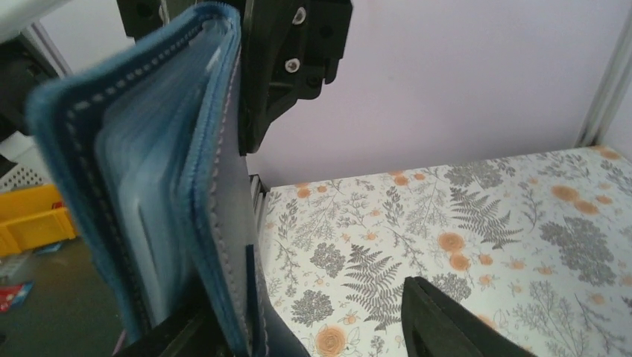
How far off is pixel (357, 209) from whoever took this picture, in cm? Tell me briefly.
61.9 centimeters, roughly.
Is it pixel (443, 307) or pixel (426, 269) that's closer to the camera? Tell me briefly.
Pixel (443, 307), by the look of it.
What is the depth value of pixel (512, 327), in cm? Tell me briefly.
Maybe 40.9 centimeters.
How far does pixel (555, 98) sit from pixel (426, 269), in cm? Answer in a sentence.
It's about 44.6 centimeters.
